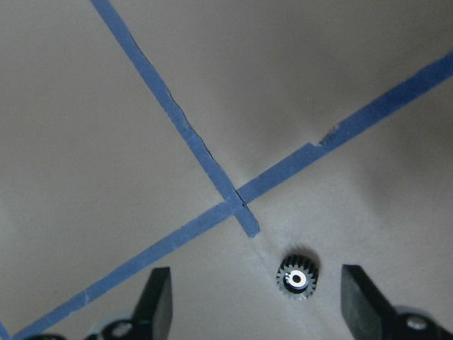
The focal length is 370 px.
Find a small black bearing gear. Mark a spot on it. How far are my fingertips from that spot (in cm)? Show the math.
Where the fingertips would meet: at (254, 282), depth ≈ 16.0 cm
Small black bearing gear: at (297, 272), depth ≈ 20.2 cm
Ahead = object depth − fingertip depth = 20.2 − 16.0 = 4.2 cm
Right of the fingertips ≈ 2.7 cm
Down from the fingertips ≈ 1.0 cm
Straight-line distance = √(ahead² + right² + down²) = √(4.2² + 2.7² + 1.0²) = 5.1 cm
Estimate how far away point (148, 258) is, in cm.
24.0
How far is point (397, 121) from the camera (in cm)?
17.7
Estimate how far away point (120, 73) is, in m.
0.222
